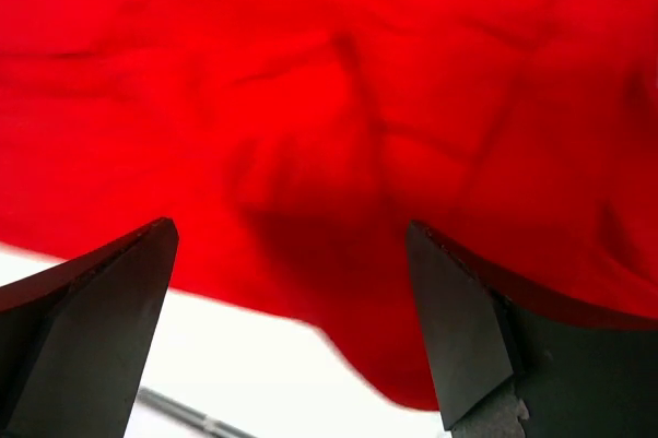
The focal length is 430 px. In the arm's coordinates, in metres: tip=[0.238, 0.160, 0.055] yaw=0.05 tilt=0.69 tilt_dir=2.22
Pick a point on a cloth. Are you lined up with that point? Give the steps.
Cloth: at (292, 85)
Spot straight below the gripper: (338, 189)
Offset right in the picture ≈ -0.021 m
Offset up in the picture ≈ 0.044 m
Picture right, in the arm's axes = (cos(yaw), sin(yaw)) = (cos(0.05), sin(0.05)) = (0.999, 0.050)
Picture up, in the arm's axes = (-sin(yaw), cos(yaw)) = (-0.050, 0.999)
Move = offset right × picture right + offset up × picture up = -0.021 × (0.999, 0.050) + 0.044 × (-0.050, 0.999) = (-0.023, 0.043) m
Goal = tip + move = (0.238, 0.160) + (-0.023, 0.043) = (0.215, 0.203) m
Length of the move = √((-0.023)² + 0.043²) = 0.049 m
Lined up (within 0.02 m)? 0.049 ≥ 0.02, so no
